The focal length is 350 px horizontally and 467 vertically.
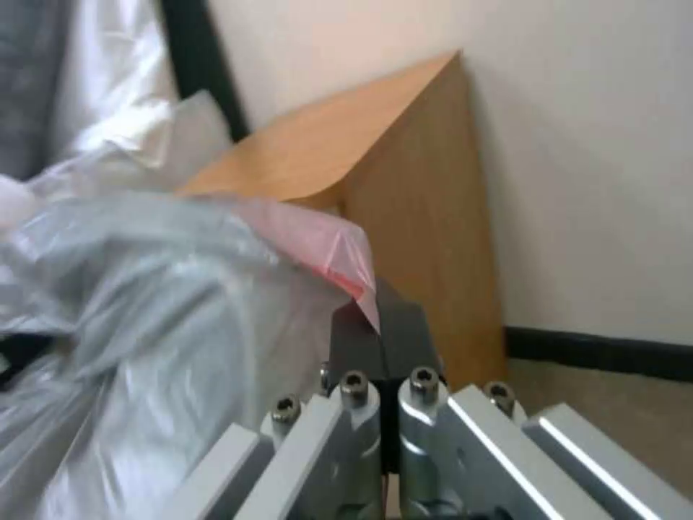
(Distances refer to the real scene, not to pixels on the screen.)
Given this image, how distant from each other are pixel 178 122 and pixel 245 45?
0.174m

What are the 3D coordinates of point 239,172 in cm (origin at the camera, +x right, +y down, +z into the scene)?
(-13.6, -8.5, 44.6)

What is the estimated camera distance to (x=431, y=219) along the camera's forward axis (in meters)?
0.410

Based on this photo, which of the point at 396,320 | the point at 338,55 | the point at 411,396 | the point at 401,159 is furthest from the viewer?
the point at 338,55

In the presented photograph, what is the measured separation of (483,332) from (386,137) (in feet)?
1.125

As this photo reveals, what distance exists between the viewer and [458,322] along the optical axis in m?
0.484

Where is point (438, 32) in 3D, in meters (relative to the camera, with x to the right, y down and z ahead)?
(0.132, -0.246, 0.498)

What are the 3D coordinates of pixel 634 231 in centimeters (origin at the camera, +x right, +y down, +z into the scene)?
(39.8, -3.1, 47.7)

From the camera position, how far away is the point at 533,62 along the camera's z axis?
0.455 m

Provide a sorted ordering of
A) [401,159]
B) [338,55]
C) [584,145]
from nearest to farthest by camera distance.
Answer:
[401,159]
[584,145]
[338,55]

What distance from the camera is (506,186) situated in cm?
54.2

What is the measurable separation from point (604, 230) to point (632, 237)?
3.3 centimetres

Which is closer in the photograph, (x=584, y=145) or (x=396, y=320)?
(x=396, y=320)

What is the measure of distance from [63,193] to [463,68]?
0.600m

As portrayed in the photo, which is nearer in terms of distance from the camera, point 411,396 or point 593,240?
point 411,396

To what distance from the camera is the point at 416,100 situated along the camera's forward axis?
1.246 ft

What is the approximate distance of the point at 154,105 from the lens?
2.053 ft

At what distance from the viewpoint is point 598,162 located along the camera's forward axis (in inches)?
18.32

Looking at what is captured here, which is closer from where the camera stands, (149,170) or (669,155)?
(669,155)

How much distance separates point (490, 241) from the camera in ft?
1.960

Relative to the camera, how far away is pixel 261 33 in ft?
2.154

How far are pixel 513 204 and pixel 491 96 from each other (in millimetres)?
132

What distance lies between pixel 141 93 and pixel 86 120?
0.323 ft
